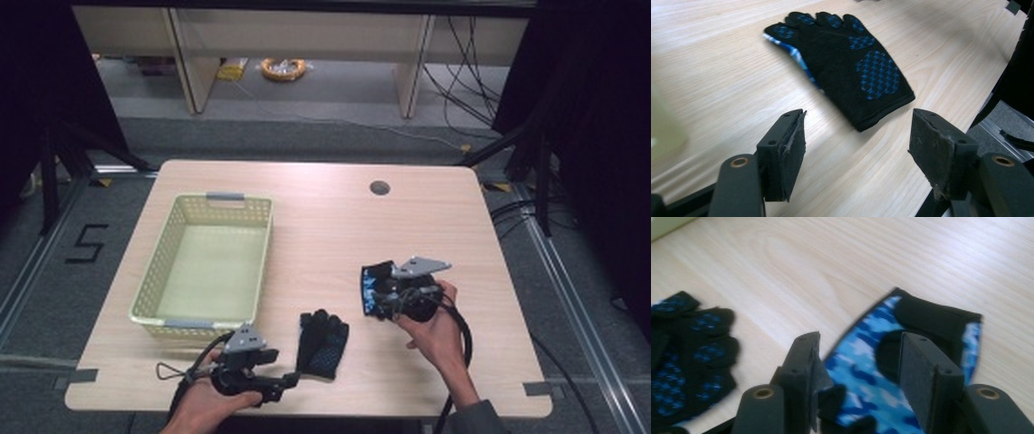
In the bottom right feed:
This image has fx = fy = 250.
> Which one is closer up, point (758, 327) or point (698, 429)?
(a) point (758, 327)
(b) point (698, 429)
(b)
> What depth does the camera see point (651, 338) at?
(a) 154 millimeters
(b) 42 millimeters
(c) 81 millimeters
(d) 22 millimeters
(a)
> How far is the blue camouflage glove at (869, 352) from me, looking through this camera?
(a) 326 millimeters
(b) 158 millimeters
(b)
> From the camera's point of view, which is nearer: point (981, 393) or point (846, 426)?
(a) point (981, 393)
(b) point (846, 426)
(a)
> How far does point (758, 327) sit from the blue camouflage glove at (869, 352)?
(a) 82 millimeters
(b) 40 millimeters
(a)
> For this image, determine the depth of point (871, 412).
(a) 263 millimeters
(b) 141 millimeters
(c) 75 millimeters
(b)
